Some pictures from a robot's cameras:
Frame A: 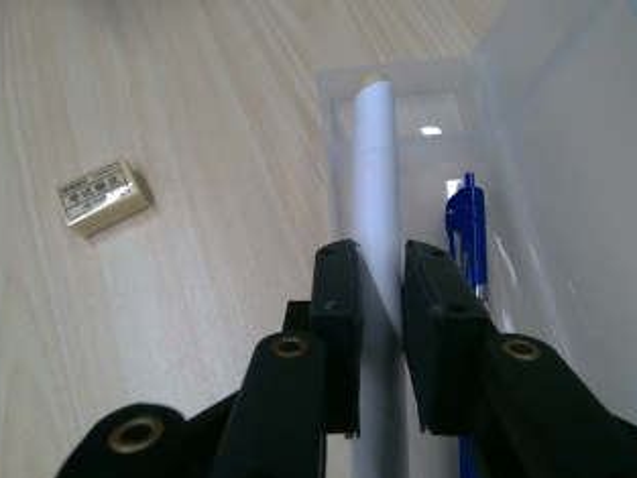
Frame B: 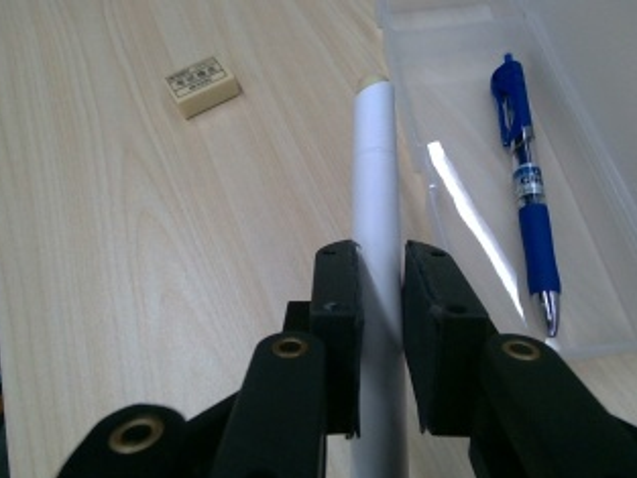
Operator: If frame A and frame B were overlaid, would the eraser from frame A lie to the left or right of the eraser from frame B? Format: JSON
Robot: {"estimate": "left"}
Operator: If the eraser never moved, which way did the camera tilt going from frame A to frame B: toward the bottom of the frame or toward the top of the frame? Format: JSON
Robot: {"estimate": "toward the bottom of the frame"}
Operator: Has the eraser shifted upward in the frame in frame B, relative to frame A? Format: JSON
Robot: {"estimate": "yes"}
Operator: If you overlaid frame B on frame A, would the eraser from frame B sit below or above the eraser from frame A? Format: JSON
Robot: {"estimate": "above"}
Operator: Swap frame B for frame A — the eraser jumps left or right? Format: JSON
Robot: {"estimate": "left"}
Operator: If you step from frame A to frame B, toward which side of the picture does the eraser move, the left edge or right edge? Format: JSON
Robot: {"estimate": "right edge"}
